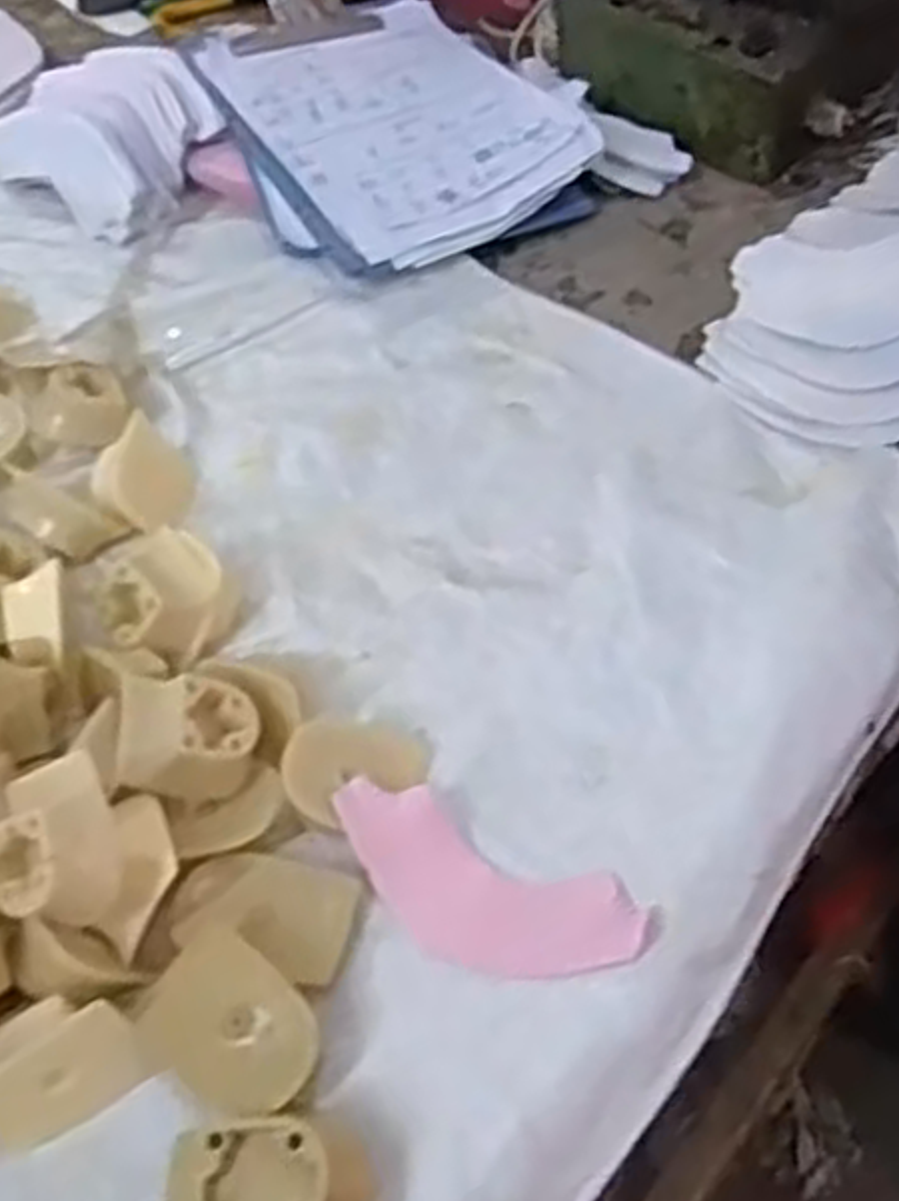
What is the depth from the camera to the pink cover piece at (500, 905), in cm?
45.8
